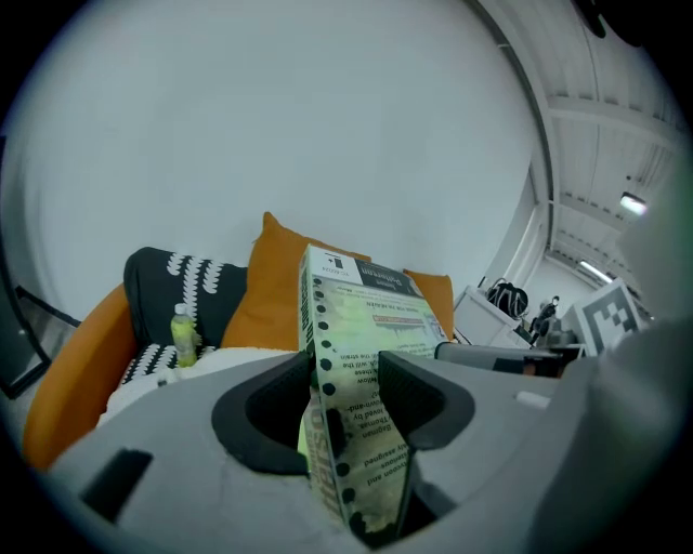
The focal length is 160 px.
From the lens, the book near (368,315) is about 137 mm away.
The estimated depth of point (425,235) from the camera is 735 mm.
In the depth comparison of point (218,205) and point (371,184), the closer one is point (218,205).
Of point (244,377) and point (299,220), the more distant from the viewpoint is point (299,220).
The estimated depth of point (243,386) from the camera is 58 mm.
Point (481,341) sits 1033 mm from the camera.
